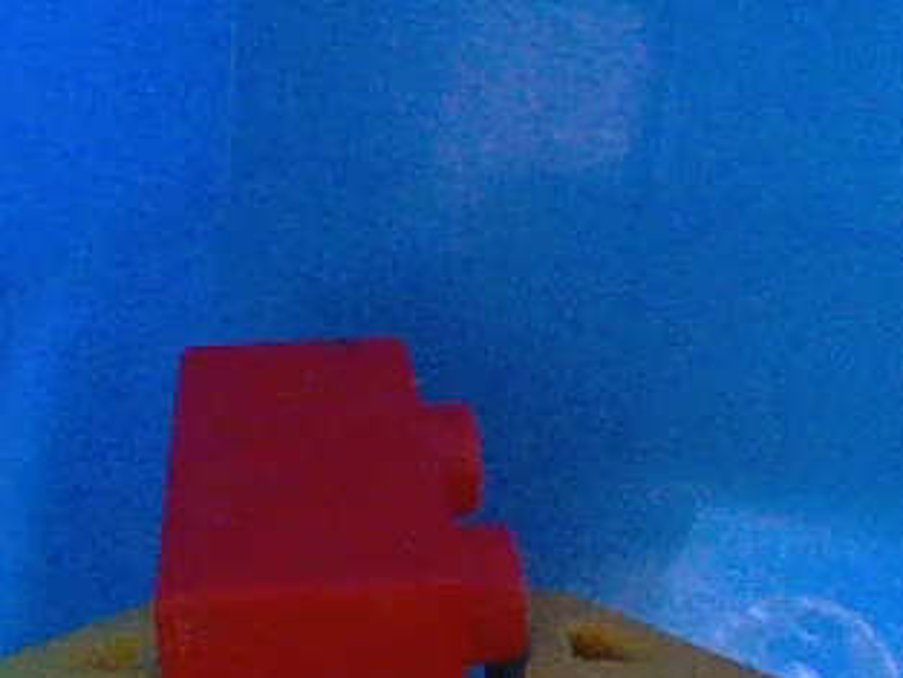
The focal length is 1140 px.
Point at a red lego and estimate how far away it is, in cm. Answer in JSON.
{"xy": [324, 549], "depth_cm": 7.2}
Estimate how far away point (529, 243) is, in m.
0.108
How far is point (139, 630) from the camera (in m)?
0.083
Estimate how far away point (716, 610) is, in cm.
11.1
